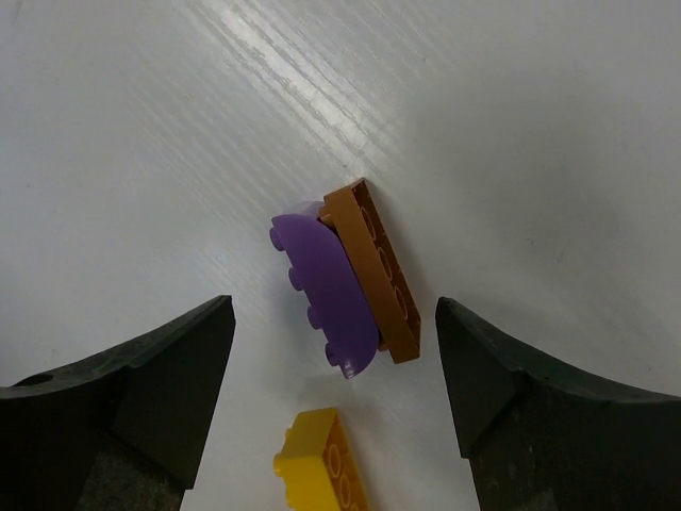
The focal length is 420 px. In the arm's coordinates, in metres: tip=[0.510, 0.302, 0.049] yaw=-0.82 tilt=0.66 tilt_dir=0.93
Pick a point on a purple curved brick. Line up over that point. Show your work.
Purple curved brick: at (338, 309)
Spot straight below the gripper: (333, 305)
Offset right in the picture ≈ 0.003 m
Offset up in the picture ≈ 0.002 m
Picture right, in the arm's axes = (cos(yaw), sin(yaw)) = (cos(-0.82), sin(-0.82)) = (0.682, -0.731)
Picture up, in the arm's axes = (-sin(yaw), cos(yaw)) = (0.731, 0.682)
Move = offset right * picture right + offset up * picture up = 0.003 * (0.682, -0.731) + 0.002 * (0.731, 0.682) = (0.004, -0.001) m
Goal = tip + move = (0.510, 0.302) + (0.004, -0.001) = (0.514, 0.301) m
Distance to move = sqrt(0.004^2 + (-0.001)^2) = 0.004 m
Lined up already (within 0.02 m)? 0.004 < 0.02, so yes
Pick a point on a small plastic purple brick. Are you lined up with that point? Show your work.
Small plastic purple brick: at (294, 277)
Spot straight below the gripper: (333, 305)
Offset right in the picture ≈ -0.012 m
Offset up in the picture ≈ 0.012 m
Picture right, in the arm's axes = (cos(yaw), sin(yaw)) = (cos(-0.82), sin(-0.82)) = (0.682, -0.731)
Picture up, in the arm's axes = (-sin(yaw), cos(yaw)) = (0.731, 0.682)
Move = offset right * picture right + offset up * picture up = -0.012 * (0.682, -0.731) + 0.012 * (0.731, 0.682) = (0.001, 0.017) m
Goal = tip + move = (0.510, 0.302) + (0.001, 0.017) = (0.511, 0.319) m
Distance to move = sqrt(0.001^2 + 0.017^2) = 0.017 m
Lined up (within 0.02 m)? 0.017 < 0.02, so yes
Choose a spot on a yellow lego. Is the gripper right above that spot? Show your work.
Yellow lego: at (315, 465)
Spot straight below the gripper: (333, 305)
Offset right in the picture ≈ -0.007 m
Offset up in the picture ≈ -0.065 m
Picture right, in the arm's axes = (cos(yaw), sin(yaw)) = (cos(-0.82), sin(-0.82)) = (0.682, -0.731)
Picture up, in the arm's axes = (-sin(yaw), cos(yaw)) = (0.731, 0.682)
Move = offset right * picture right + offset up * picture up = -0.007 * (0.682, -0.731) + (-0.065) * (0.731, 0.682) = (-0.052, -0.039) m
Goal = tip + move = (0.510, 0.302) + (-0.052, -0.039) = (0.458, 0.263) m
Distance to move = sqrt((-0.052)^2 + (-0.039)^2) = 0.065 m
Lined up (within 0.02 m)? 0.065 >= 0.02, so no
